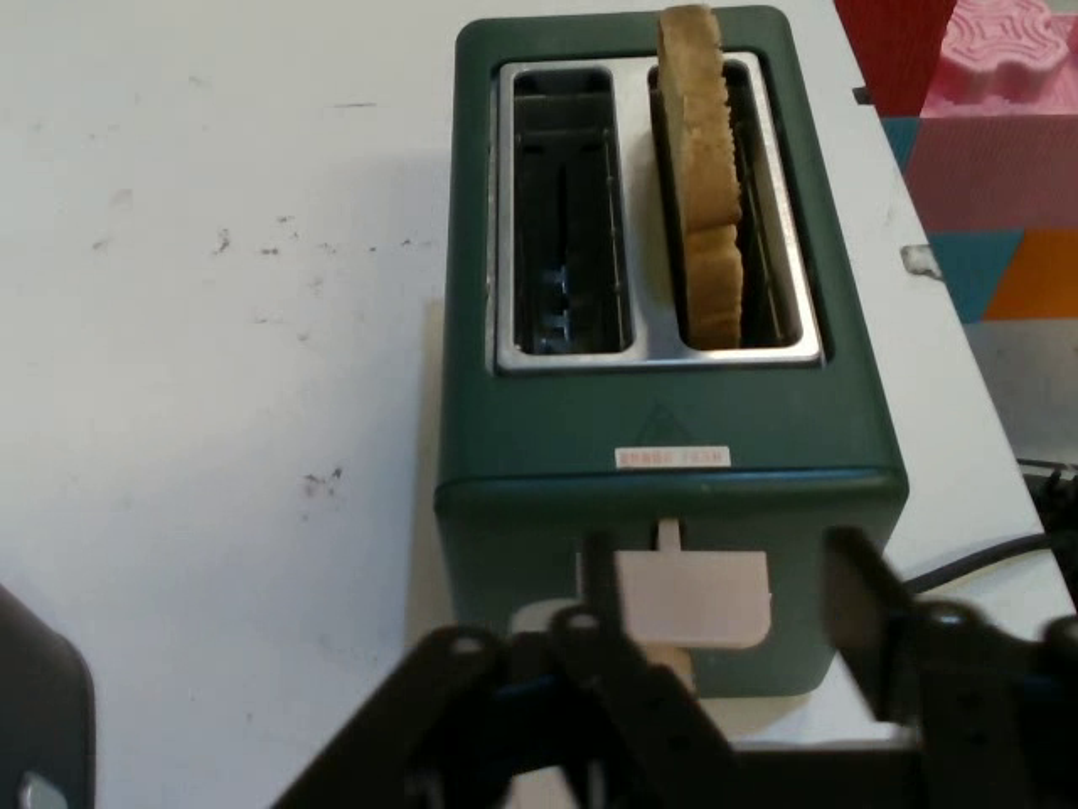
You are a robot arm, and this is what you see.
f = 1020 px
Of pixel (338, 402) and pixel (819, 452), pixel (819, 452) is higher.
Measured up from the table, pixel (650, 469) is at 16.7 cm.
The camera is 40.2 cm above the table.
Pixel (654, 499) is 16.4 cm above the table.
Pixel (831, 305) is 16.7 cm above the table.
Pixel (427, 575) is 0.0 cm above the table.
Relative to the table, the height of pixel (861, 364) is 16.6 cm.
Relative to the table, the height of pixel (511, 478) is 16.6 cm.
